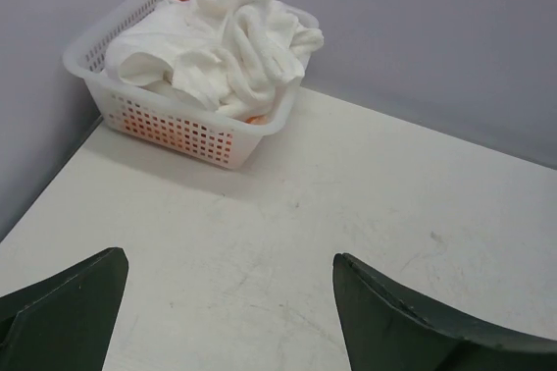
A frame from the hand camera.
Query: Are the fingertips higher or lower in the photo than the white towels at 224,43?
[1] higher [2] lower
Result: [2] lower
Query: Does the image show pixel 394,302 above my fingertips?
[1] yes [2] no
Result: [2] no
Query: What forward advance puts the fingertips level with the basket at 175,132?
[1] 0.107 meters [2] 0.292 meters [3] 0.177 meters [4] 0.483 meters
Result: [2] 0.292 meters
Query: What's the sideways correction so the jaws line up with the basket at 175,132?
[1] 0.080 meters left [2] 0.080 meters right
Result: [1] 0.080 meters left
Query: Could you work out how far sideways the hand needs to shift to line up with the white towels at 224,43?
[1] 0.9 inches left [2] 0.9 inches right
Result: [1] 0.9 inches left
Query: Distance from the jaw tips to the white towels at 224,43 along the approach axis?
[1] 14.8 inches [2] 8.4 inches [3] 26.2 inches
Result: [1] 14.8 inches
